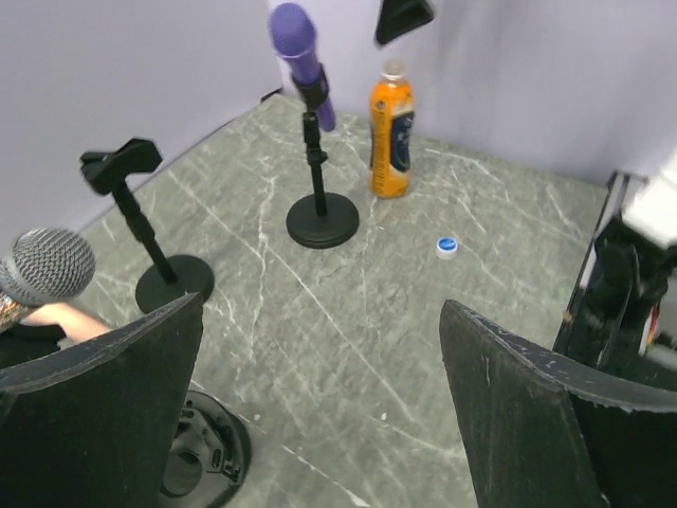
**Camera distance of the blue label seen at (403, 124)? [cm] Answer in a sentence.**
The depth of the blue label seen at (403, 124) is 58.9 cm.

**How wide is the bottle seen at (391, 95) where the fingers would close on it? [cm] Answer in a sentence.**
The true width of the bottle seen at (391, 95) is 5.7 cm.

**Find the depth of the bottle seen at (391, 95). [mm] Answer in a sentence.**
Along the camera's viewing axis, the bottle seen at (391, 95) is 556 mm out.

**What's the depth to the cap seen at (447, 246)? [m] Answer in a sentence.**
From the lens, the cap seen at (447, 246) is about 0.596 m away.

